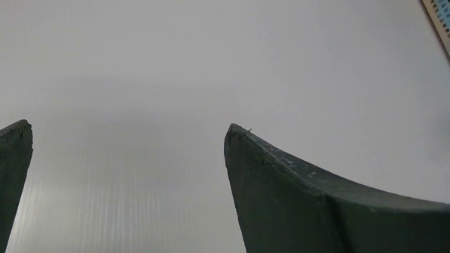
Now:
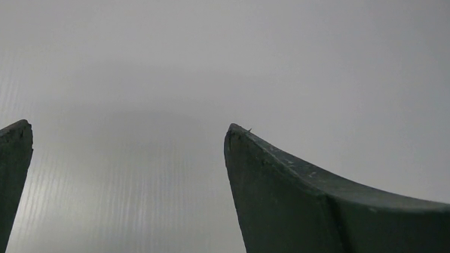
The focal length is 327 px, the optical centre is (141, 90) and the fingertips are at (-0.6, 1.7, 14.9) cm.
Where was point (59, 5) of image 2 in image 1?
[34, 15]
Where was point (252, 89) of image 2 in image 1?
[227, 99]
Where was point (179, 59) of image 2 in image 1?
[155, 69]
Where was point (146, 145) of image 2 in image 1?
[128, 153]
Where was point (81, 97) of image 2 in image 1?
[59, 106]
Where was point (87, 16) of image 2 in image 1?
[62, 25]
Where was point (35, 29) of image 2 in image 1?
[10, 38]
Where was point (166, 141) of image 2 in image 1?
[148, 150]
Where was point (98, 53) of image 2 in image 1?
[74, 62]
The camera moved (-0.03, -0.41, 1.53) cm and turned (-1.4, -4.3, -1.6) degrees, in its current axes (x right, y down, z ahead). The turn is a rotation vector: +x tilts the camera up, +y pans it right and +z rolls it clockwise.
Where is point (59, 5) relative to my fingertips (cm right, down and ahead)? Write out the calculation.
In image 1: (34, 15)
Lens distortion: small
Corrected for the turn = (34, 15) rotated by (1.4, 4.3, 1.6) degrees = (62, 6)
Disparity in x = 62 - 59 = 3 px, too small to triangulate
Depth ~ 36.9 cm
Right of the camera = (x - centre x) * depth / focal length = (59 - 141) * 36.9 / 327 = -9.3 cm
Down from the camera = (y - centre y) * depth / focal length = (5 - 90) * 36.9 / 327 = -9.6 cm
From the fingertips = (right, down, depth) - fingertips = (-9.3, -9.6, 36.9) - (-0.6, 1.7, 14.9) = (-8.7, -11.3, 22.0) cm
Would the fingertips close on that exact spot? no
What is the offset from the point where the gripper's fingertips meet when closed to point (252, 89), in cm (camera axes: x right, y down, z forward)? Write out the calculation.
In image 1: (227, 99)
Lens distortion: small
Corrected for the turn = (227, 99) rotated by (1.4, 4.3, 1.6) degrees = (254, 94)
Disparity in y = 94 - 89 = 5 px, too small to triangulate
Depth ~ 37.3 cm
Right of the camera = (x - centre x) * depth / focal length = (252 - 141) * 37.3 / 327 = 12.7 cm
Down from the camera = (y - centre y) * depth / focal length = (89 - 90) * 37.3 / 327 = -0.1 cm
From the fingertips = (right, down, depth) - fingertips = (12.7, -0.1, 37.3) - (-0.6, 1.7, 14.9) = (13.3, -1.8, 22.4) cm
Would the fingertips close on that exact spot? no
